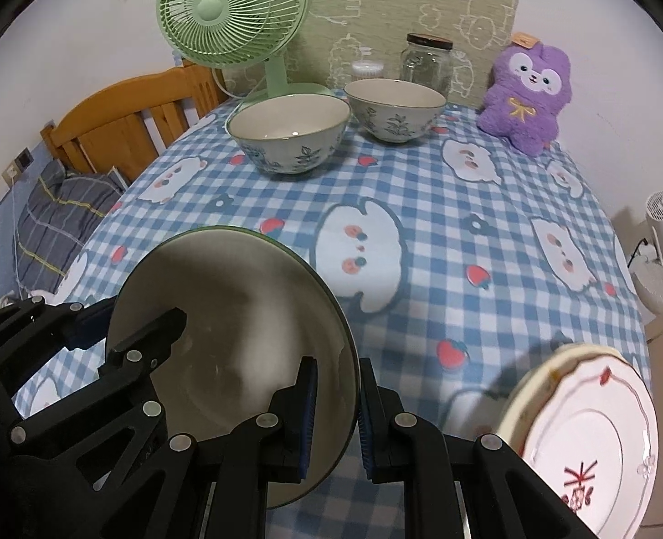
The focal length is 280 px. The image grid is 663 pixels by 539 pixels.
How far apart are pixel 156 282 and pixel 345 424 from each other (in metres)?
0.111

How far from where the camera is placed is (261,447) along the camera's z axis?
0.063 metres

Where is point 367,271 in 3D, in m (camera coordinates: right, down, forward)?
(0.028, 0.001, 0.218)

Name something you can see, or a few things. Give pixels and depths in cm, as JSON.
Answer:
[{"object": "checked tablecloth", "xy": [427, 201], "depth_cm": 26.7}]

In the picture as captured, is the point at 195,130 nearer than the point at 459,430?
No

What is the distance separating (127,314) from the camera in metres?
0.113

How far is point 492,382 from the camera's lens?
0.525ft

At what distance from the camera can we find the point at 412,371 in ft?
0.558

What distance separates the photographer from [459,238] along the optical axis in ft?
0.777

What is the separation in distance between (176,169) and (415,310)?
0.349m

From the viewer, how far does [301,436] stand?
6.9cm

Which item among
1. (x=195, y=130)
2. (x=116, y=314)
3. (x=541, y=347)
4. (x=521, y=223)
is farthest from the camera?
(x=195, y=130)

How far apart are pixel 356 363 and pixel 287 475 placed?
0.157ft

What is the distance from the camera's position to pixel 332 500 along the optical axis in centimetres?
12.4

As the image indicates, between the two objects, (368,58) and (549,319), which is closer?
(549,319)

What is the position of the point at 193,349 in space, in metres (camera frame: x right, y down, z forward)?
(-0.079, 0.045, 0.142)

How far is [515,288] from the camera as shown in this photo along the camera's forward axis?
203 mm

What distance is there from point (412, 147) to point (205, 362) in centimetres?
33.4
